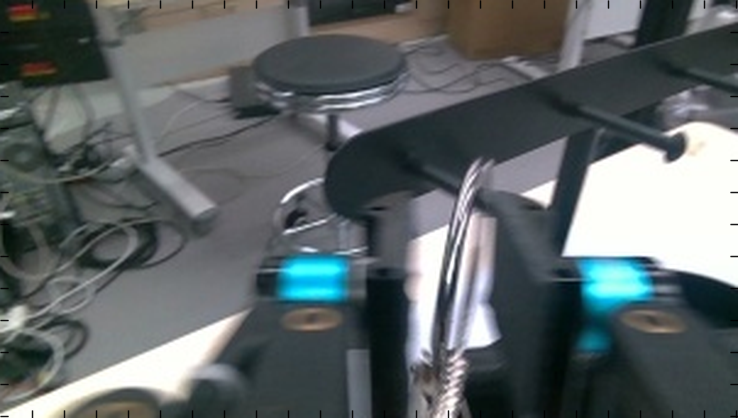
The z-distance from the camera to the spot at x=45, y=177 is 5 feet.
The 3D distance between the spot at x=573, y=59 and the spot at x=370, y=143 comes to 7 feet.
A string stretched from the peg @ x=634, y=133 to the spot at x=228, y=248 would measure 5 feet.
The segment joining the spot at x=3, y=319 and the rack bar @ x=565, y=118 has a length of 5 feet.
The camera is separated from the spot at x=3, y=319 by 4 feet.
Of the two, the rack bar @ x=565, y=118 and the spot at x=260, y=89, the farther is the spot at x=260, y=89.
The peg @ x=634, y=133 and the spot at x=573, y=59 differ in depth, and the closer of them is the peg @ x=634, y=133.
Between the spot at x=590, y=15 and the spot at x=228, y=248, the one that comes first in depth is the spot at x=228, y=248.
